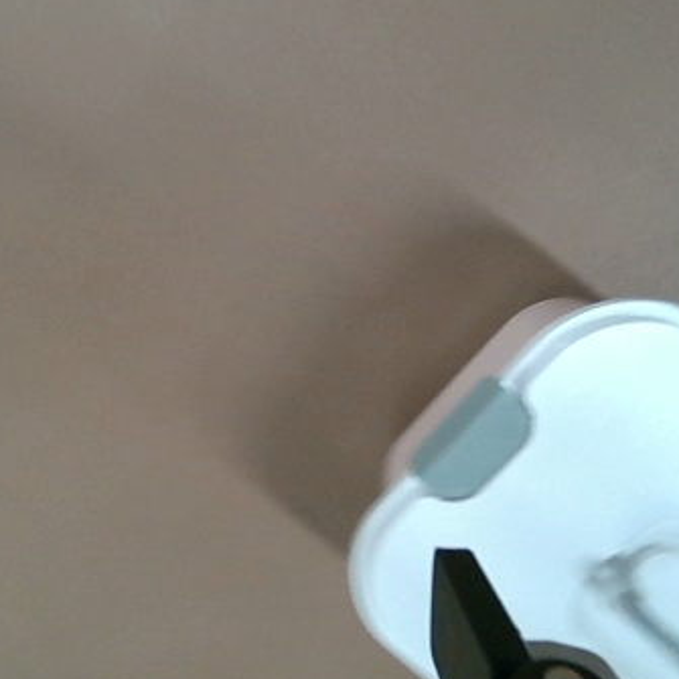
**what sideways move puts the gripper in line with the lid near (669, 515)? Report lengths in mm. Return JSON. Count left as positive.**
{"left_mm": -221}

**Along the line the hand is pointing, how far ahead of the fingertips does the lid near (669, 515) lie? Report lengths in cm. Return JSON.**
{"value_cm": 22.3}

